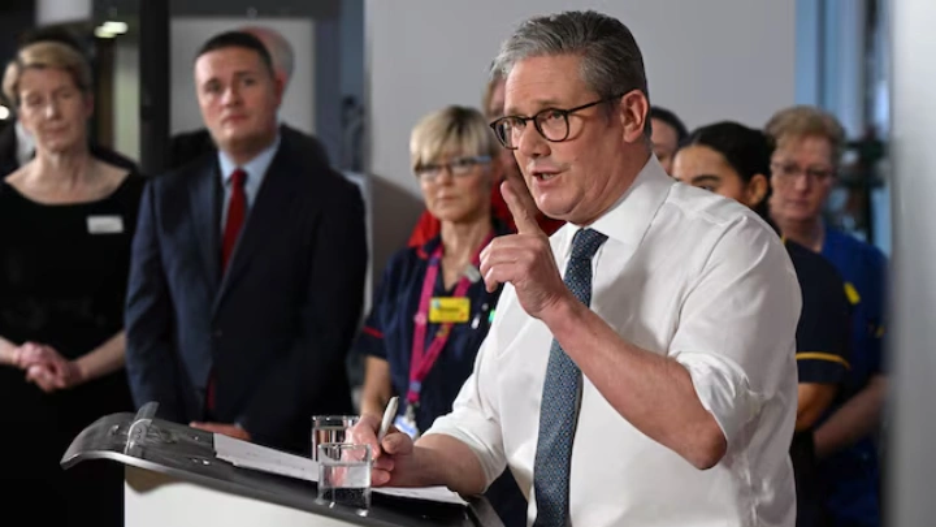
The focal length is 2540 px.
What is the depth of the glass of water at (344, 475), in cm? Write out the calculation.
Opposite edges: (360, 444), (360, 515)
Physical span ~ 9.7 cm
Apparent span = 515 - 444 = 71 px
Distance from the camera = focal length * physical span / apparent span = 2540 * 9.7 / 71 = 347.0 cm
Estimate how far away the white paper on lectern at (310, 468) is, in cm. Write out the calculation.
Opposite edges: (212, 446), (462, 505)
Physical span ~ 38.7 cm
Apparent span = sqrt((462 - 212)**2 + (505 - 446)**2) = 257 px
Distance from the camera = focal length * physical span / apparent span = 2540 * 38.7 / 257 = 382.5 cm
